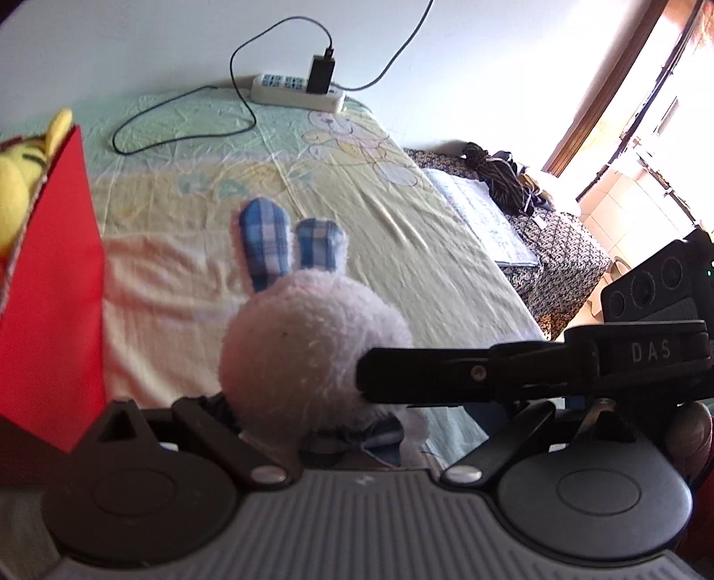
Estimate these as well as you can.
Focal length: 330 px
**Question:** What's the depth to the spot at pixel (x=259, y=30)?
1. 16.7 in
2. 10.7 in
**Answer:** 1.

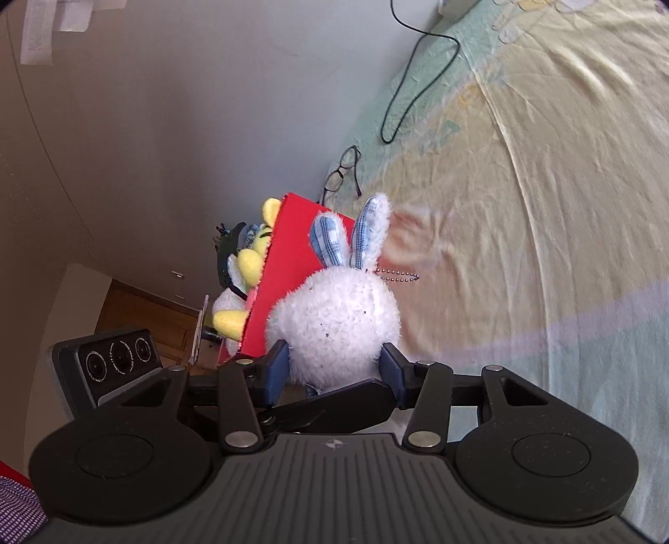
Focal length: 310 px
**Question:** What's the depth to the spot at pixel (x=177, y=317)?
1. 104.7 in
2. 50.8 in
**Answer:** 1.

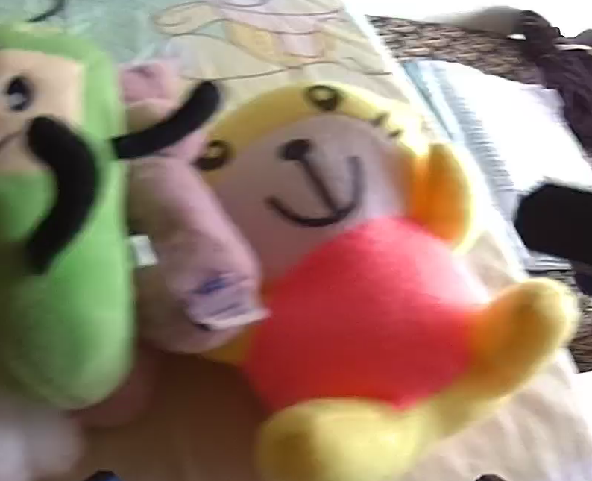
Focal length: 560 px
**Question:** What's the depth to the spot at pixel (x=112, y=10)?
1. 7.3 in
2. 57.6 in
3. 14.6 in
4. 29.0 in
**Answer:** 3.

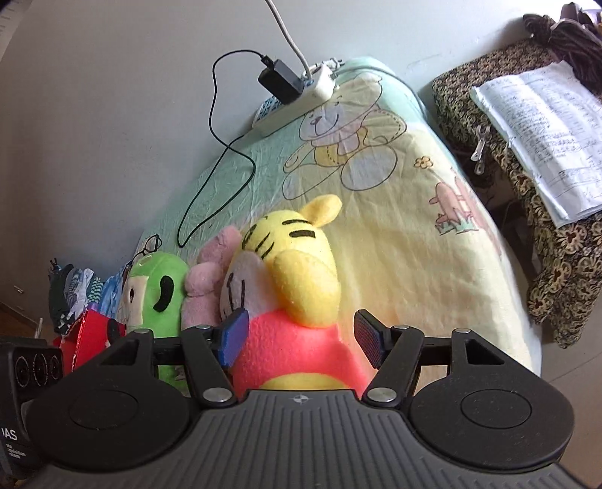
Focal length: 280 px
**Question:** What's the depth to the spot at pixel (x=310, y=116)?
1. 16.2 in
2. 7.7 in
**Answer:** 1.

